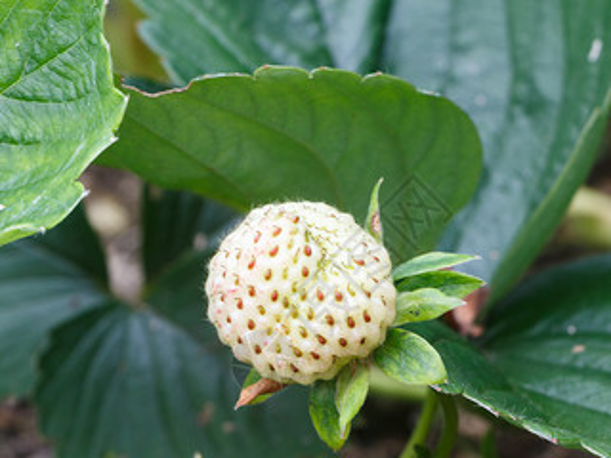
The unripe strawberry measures 2 centimetres across.
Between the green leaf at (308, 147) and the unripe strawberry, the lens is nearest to the unripe strawberry.
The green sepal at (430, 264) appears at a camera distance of 16 centimetres.
